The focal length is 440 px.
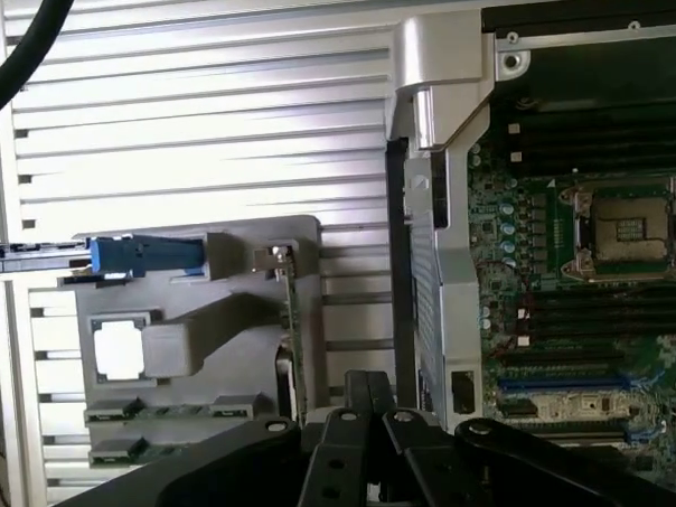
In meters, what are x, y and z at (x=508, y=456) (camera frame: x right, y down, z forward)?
(0.037, 0.043, 0.093)

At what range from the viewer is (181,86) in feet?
1.234

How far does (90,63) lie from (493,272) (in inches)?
15.08

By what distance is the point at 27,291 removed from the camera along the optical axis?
0.392m

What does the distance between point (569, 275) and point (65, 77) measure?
1.482 ft

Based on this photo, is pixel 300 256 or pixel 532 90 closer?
pixel 532 90

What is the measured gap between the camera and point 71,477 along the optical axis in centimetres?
39.8

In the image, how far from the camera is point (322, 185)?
1.219 ft

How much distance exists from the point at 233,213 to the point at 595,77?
10.95 inches

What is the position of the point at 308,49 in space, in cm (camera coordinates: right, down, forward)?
(-2.4, -16.8, 36.6)

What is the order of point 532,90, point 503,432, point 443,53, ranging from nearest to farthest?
point 503,432
point 443,53
point 532,90

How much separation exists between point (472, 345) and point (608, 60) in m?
0.163

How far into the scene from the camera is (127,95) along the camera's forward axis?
38.1 centimetres

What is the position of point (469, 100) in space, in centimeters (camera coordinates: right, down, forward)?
(5.8, -6.7, 19.5)

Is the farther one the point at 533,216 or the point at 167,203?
the point at 167,203

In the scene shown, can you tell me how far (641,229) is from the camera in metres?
0.329

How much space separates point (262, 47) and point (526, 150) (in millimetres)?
228

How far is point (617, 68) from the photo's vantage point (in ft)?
0.808

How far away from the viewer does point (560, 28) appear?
0.189 m

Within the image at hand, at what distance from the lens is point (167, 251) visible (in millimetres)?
282

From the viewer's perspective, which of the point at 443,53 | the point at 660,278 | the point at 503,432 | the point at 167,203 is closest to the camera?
the point at 503,432

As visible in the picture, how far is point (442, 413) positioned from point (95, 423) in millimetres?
301

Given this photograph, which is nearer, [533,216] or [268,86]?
[533,216]
